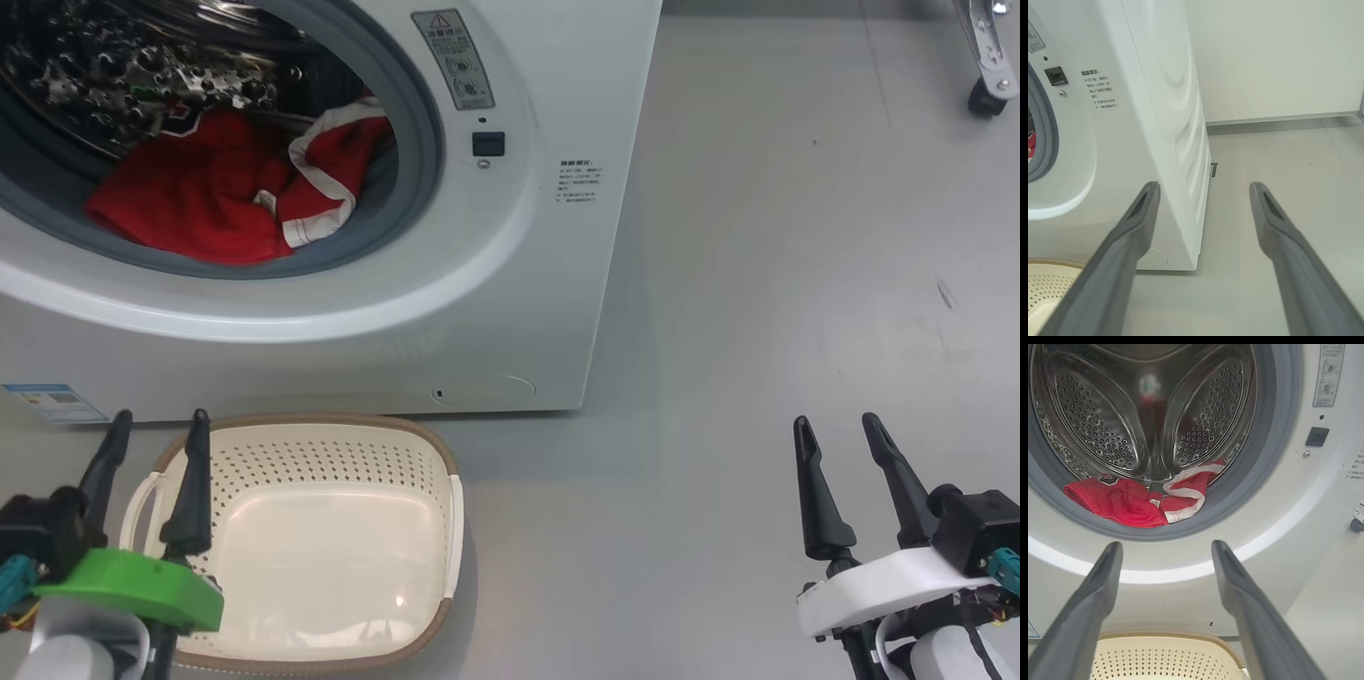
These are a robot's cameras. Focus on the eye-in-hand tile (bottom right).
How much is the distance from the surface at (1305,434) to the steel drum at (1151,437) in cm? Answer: 34.5
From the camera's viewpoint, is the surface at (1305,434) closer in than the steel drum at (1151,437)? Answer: yes
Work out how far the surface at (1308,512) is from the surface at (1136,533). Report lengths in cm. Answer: 22.2
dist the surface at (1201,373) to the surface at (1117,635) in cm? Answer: 49.5
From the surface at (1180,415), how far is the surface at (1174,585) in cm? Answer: 35.1
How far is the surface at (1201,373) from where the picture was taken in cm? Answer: 44.2
